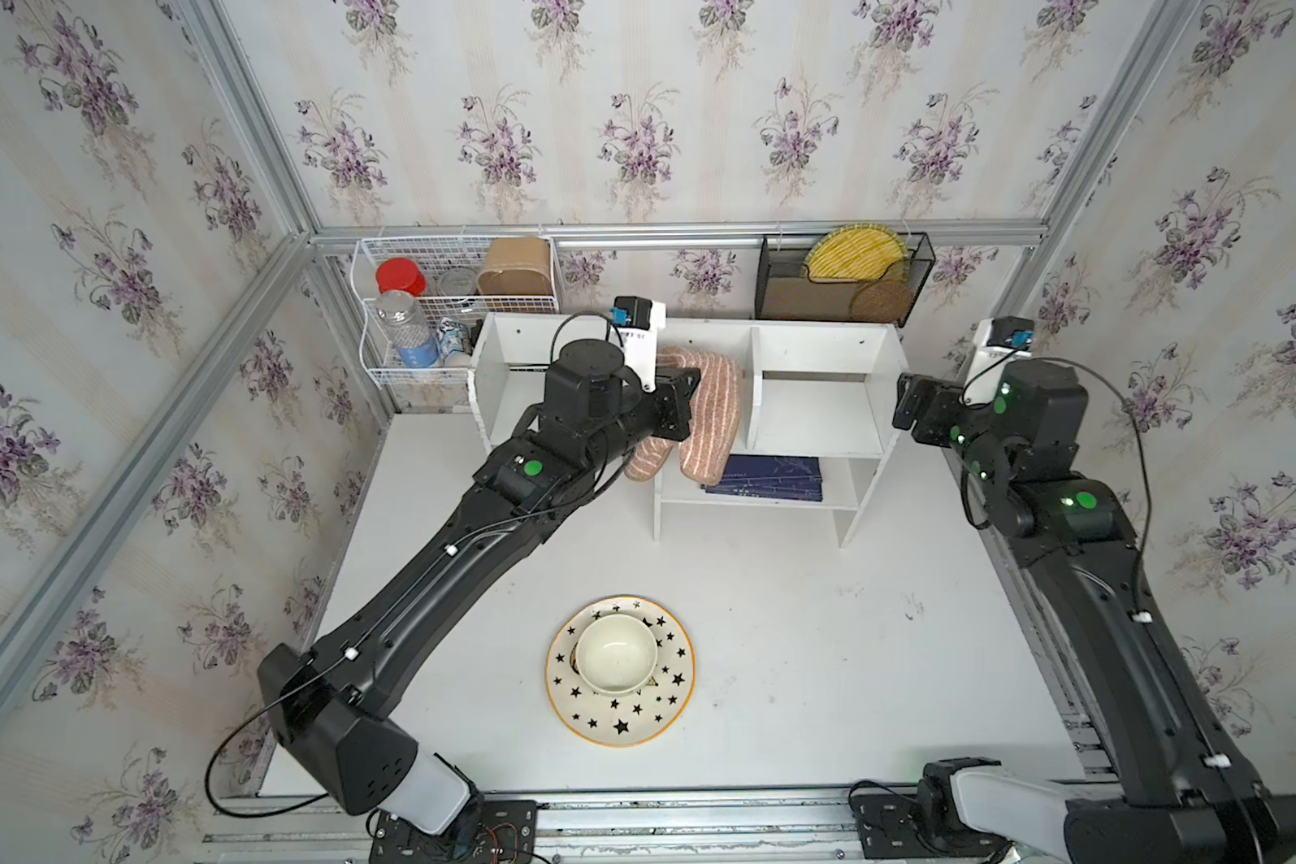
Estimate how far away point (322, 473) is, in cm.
101.9
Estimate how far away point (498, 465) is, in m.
0.507
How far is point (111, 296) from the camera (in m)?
0.633
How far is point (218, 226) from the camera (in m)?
0.789
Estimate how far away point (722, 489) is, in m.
0.927
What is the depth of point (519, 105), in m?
0.845
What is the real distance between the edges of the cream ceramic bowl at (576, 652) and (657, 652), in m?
0.119
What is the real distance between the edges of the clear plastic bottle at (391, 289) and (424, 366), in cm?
12.2
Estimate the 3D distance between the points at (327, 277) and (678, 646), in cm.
83.0
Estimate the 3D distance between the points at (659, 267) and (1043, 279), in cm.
65.9
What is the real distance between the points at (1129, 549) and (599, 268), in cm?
85.5
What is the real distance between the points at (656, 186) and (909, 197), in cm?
40.8
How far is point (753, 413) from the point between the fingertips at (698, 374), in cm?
13.0
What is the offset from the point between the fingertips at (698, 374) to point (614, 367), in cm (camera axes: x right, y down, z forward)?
-8.4, 2.2, -18.3
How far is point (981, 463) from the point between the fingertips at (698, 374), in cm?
30.4
